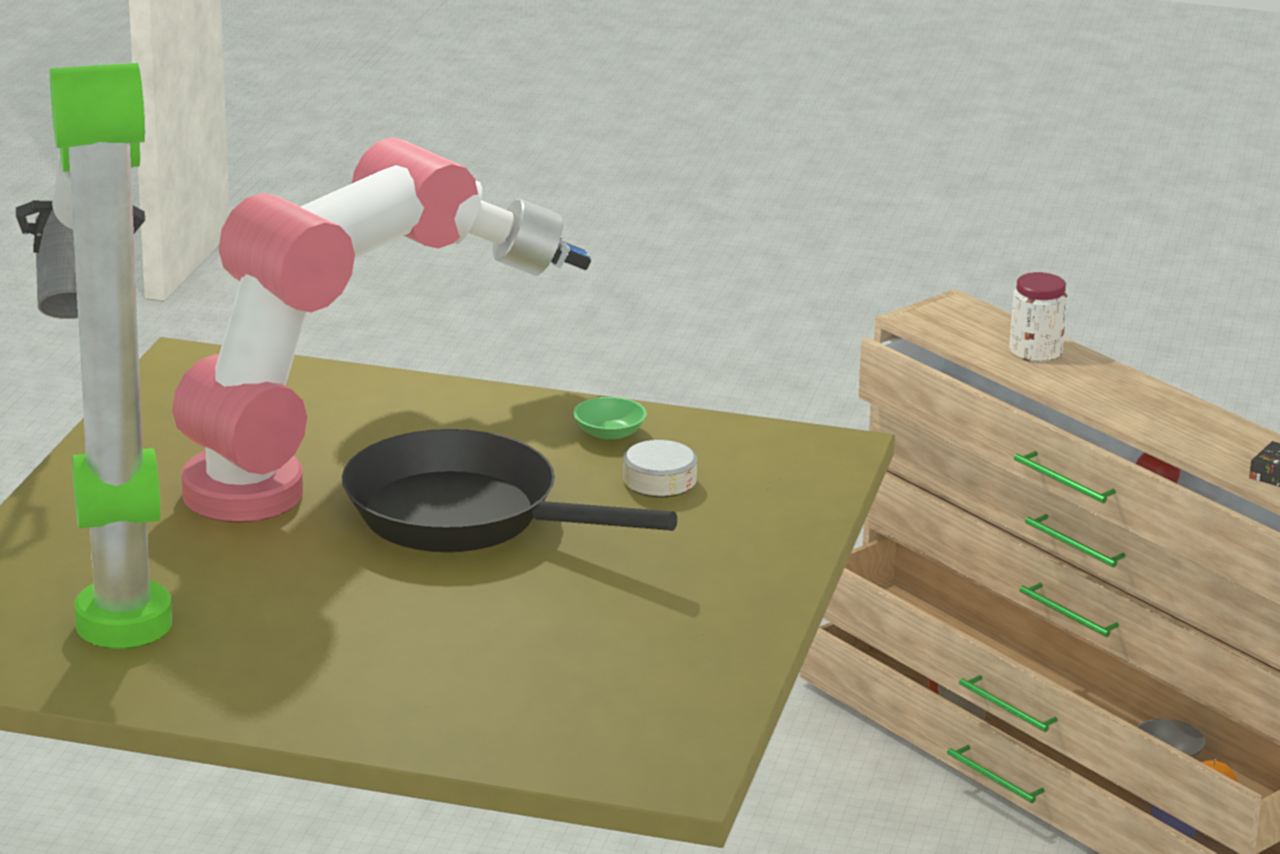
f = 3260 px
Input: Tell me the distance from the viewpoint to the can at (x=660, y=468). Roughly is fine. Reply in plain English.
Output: It's 3.7 m away.
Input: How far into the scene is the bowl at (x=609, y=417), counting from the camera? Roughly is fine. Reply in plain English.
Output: Approximately 3.9 m.
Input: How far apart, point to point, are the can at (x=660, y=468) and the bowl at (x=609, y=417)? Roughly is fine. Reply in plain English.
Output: 0.2 m or so.
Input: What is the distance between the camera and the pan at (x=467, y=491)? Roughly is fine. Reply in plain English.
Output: Somewhere near 3.7 m.
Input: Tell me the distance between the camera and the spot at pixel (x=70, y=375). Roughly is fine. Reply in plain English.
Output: Depth: 6.0 m.
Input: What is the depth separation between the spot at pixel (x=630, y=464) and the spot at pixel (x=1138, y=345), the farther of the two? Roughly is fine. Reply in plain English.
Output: The spot at pixel (x=1138, y=345) is 2.5 m farther back.
